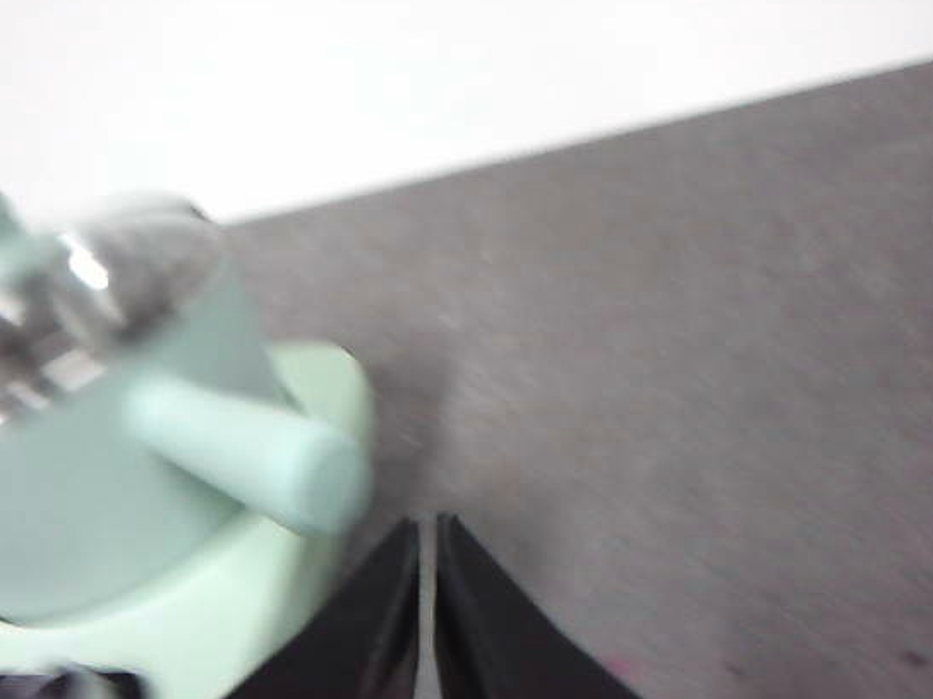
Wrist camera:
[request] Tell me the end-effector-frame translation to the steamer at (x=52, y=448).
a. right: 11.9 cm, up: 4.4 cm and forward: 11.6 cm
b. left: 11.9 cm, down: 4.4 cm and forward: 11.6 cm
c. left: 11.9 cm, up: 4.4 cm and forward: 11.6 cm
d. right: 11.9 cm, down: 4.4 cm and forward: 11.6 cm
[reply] b.
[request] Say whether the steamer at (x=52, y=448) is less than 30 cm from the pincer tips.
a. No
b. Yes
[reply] b.
